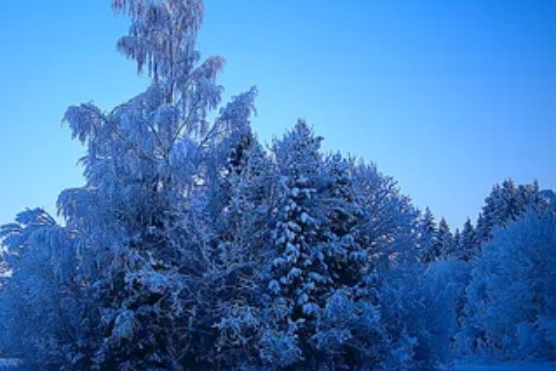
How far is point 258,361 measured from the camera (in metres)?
15.4

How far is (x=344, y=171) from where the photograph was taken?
17.1 metres

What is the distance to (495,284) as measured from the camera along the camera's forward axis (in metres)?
29.9

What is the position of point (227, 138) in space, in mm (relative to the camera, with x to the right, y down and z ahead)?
(-1723, -1566, 16907)

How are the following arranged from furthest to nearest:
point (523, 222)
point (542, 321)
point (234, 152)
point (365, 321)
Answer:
point (523, 222)
point (542, 321)
point (234, 152)
point (365, 321)

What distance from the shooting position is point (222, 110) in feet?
55.4

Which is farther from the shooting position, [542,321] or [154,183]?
[542,321]

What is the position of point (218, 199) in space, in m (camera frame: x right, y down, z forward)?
(-1.98, 0.45, 16.57)

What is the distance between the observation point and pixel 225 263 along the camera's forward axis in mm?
15549

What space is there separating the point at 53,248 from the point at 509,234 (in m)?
24.2

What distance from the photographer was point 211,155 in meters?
16.5

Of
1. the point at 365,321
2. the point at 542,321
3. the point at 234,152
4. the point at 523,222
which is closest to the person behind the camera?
the point at 365,321

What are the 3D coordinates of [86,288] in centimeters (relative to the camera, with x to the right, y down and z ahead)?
(-601, 321, 1548)

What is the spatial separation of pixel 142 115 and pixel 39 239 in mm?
4969

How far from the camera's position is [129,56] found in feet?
57.3

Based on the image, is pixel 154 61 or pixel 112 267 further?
pixel 154 61

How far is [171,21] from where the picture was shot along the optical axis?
17.7m

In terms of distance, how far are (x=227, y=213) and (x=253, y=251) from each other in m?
1.52

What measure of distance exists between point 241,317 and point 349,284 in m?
3.90

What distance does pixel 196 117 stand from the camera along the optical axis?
56.4 feet

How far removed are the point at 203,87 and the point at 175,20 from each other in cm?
287

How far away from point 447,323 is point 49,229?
41.9 ft

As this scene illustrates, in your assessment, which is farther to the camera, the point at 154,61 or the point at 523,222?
the point at 523,222
